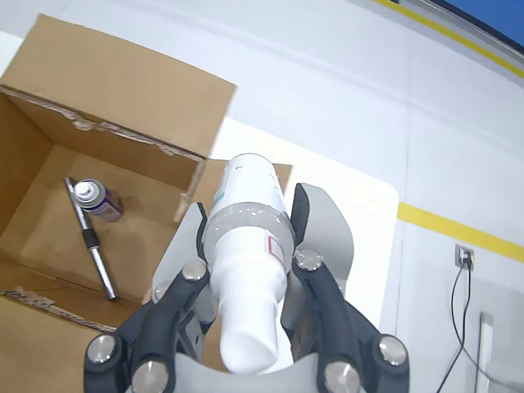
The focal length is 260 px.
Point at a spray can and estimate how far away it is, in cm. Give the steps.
Position in the image: (94, 198)
Opposite edges: (88, 212), (107, 188)
Size in the image = √((107 - 88)² + (212 - 188)²) = 31 px
Actual size ≈ 4.2 cm
Depth = focal length · actual size / size in the image = 260 · 4.2 / 31 = 35.2 cm
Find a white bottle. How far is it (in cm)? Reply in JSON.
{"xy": [248, 231], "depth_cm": 9.5}
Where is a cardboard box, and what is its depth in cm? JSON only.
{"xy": [82, 102], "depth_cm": 33.1}
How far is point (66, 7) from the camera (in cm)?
125.5
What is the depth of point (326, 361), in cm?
6.1
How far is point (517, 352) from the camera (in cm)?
118.2
